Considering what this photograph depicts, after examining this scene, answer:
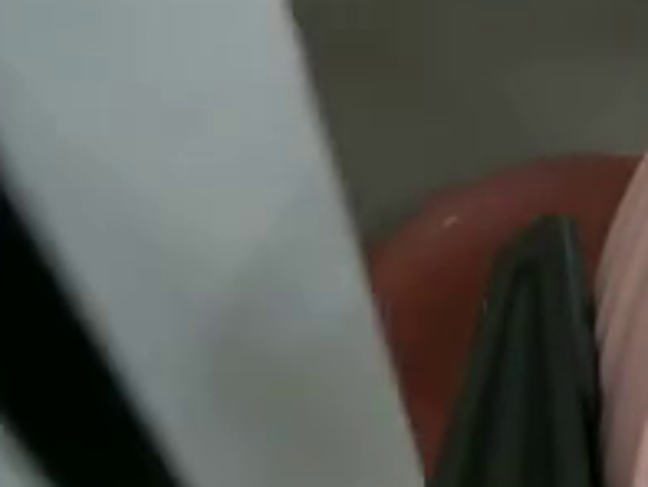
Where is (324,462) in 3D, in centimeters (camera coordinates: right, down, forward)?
(0.1, 2.8, 13.7)

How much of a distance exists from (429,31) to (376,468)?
45.3 centimetres

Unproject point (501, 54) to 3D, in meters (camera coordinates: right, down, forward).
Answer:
(0.092, -0.095, 0.543)

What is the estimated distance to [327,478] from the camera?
0.455 ft

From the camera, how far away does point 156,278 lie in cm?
11.3

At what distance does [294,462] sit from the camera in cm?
13.4

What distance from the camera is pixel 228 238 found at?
11.4 centimetres

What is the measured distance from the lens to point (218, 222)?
0.113 metres

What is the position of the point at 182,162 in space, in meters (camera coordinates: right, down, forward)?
(-0.013, -0.008, 0.108)

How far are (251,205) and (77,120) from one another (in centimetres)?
2.0

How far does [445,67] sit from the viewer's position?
0.542 metres

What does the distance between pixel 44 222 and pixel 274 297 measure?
27 millimetres

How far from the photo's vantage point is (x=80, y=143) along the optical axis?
102mm

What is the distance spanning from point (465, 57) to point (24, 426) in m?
0.475

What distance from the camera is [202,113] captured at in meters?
0.106

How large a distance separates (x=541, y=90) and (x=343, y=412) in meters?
0.405

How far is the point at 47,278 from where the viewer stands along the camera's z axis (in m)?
0.091
